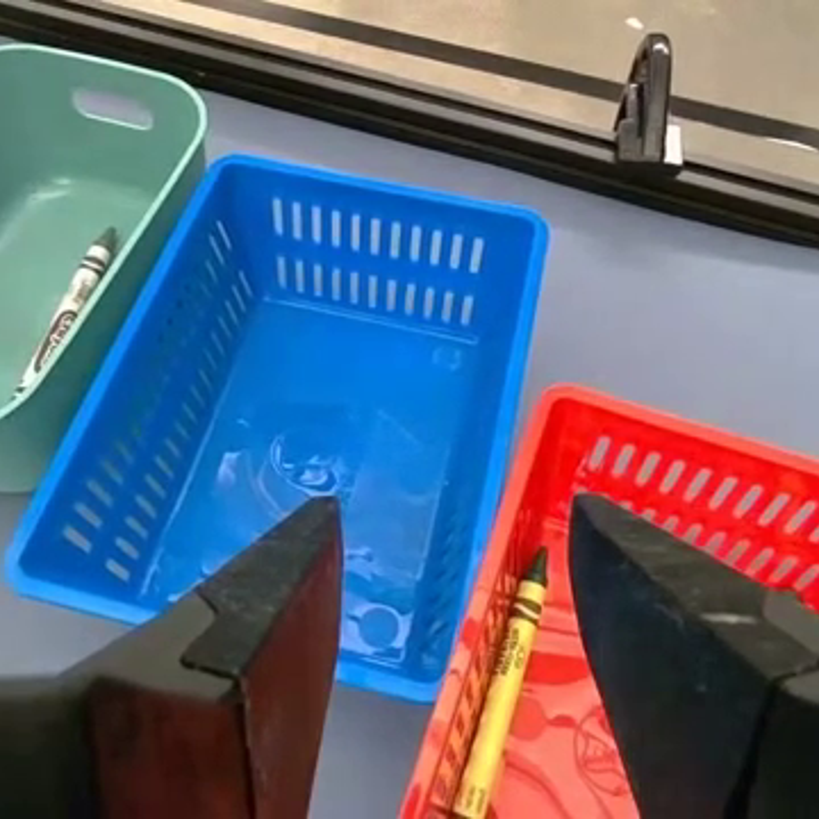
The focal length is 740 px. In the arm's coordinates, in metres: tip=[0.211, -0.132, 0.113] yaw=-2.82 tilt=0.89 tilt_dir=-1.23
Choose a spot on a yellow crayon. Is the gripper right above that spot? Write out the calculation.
Yellow crayon: at (499, 681)
Spot straight below the gripper: (449, 639)
Offset right in the image ≈ 0.015 m
Offset up in the image ≈ -0.001 m
Image right, in the arm's axes = (cos(yaw), sin(yaw)) = (cos(-2.82), sin(-2.82)) = (-0.949, -0.316)
Image up, in the arm's axes = (-sin(yaw), cos(yaw)) = (0.316, -0.949)
Move = offset right × image right + offset up × image up = 0.015 × (-0.949, -0.316) + (-0.001) × (0.316, -0.949) = (-0.015, -0.004) m
Target = tip + move = (0.211, -0.132) + (-0.015, -0.004) = (0.196, -0.136) m
Length of the move = √((-0.015)² + (-0.004)²) = 0.016 m
Lined up (within 0.02 m)? 0.016 < 0.02, so yes
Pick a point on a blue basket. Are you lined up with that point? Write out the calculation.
Blue basket: at (328, 390)
Spot straight below the gripper: (449, 639)
Offset right in the image ≈ -0.037 m
Offset up in the image ≈ 0.100 m
Image right, in the arm's axes = (cos(yaw), sin(yaw)) = (cos(-2.82), sin(-2.82)) = (-0.949, -0.316)
Image up, in the arm's axes = (-sin(yaw), cos(yaw)) = (0.316, -0.949)
Move = offset right × image right + offset up × image up = -0.037 × (-0.949, -0.316) + 0.100 × (0.316, -0.949) = (0.067, -0.083) m
Target = tip + move = (0.211, -0.132) + (0.067, -0.083) = (0.278, -0.215) m
Length of the move = √(0.067² + (-0.083)²) = 0.107 m
Lined up (within 0.02 m)? 0.107 ≥ 0.02, so no
